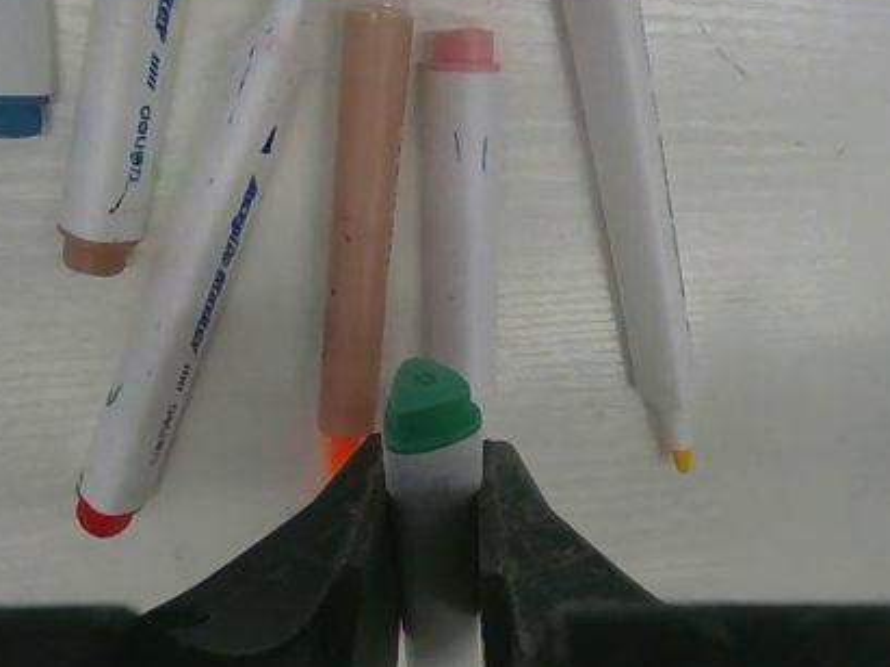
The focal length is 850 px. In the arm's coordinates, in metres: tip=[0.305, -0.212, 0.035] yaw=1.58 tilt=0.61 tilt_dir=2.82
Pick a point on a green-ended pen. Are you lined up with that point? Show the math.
Green-ended pen: pixel (432, 414)
Where the gripper would land if it went straight down: (442, 452)
Offset right in the image ≈ -0.006 m
Offset up in the image ≈ 0.018 m
Image right, in the arm's axes = (cos(yaw), sin(yaw)) = (cos(1.58), sin(1.58)) = (-0.009, 1.000)
Image up, in the arm's axes = (-sin(yaw), cos(yaw)) = (-1.000, -0.009)
Move = offset right × image right + offset up × image up = -0.006 × (-0.009, 1.000) + 0.018 × (-1.000, -0.009) = (-0.018, -0.006) m
Target = tip + move = (0.305, -0.212) + (-0.018, -0.006) = (0.287, -0.218) m
Length of the move = √((-0.018)² + (-0.006)²) = 0.019 m
Lined up (within 0.02 m)? 0.019 < 0.02, so yes
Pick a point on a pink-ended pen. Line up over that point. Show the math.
Pink-ended pen: pixel (462, 219)
Where the gripper would land if it went straight down: (442, 452)
Offset right in the image ≈ 0.007 m
Offset up in the image ≈ 0.039 m
Image right, in the arm's axes = (cos(yaw), sin(yaw)) = (cos(1.58), sin(1.58)) = (-0.009, 1.000)
Image up, in the arm's axes = (-sin(yaw), cos(yaw)) = (-1.000, -0.009)
Move = offset right × image right + offset up × image up = 0.007 × (-0.009, 1.000) + 0.039 × (-1.000, -0.009) = (-0.039, 0.007) m
Target = tip + move = (0.305, -0.212) + (-0.039, 0.007) = (0.266, -0.205) m
Length of the move = √((-0.039)² + 0.007²) = 0.040 m
Lined up before the move (within 0.02 m)? 0.040 ≥ 0.02, so no
